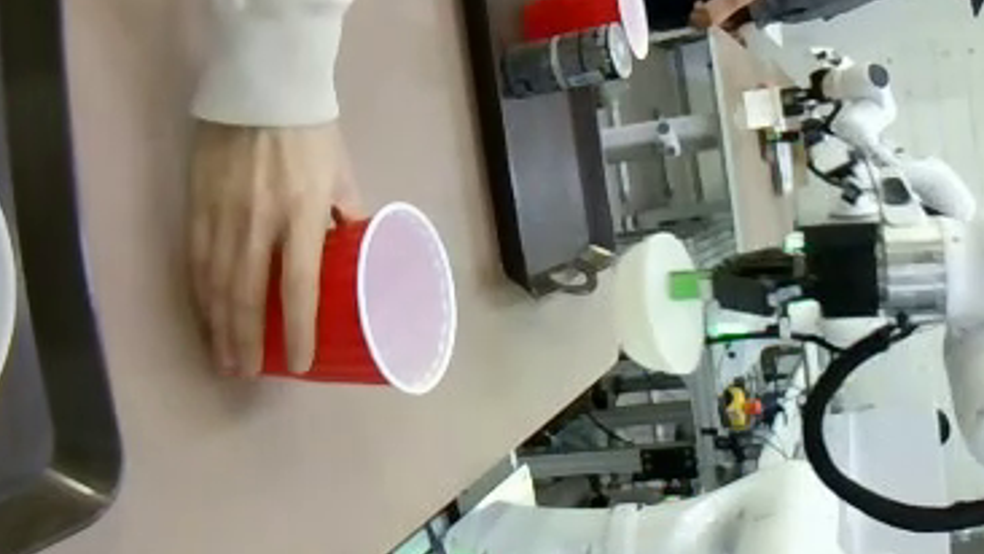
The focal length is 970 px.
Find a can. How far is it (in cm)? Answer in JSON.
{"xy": [587, 57], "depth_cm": 85.8}
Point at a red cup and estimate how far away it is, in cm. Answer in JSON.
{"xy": [391, 305], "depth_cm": 50.2}
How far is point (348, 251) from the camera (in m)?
0.463
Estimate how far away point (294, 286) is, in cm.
45.9
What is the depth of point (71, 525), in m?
0.354
